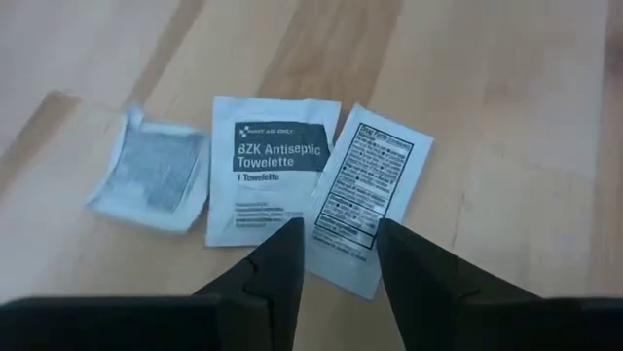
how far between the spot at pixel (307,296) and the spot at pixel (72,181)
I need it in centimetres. 9.2 centimetres
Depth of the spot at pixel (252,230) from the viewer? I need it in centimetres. 10.2 centimetres
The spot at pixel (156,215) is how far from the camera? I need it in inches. 4.1 inches
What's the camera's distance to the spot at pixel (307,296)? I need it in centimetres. 9.5 centimetres
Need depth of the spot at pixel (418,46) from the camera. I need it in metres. 0.122 metres
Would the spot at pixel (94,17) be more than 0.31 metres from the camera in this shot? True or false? false
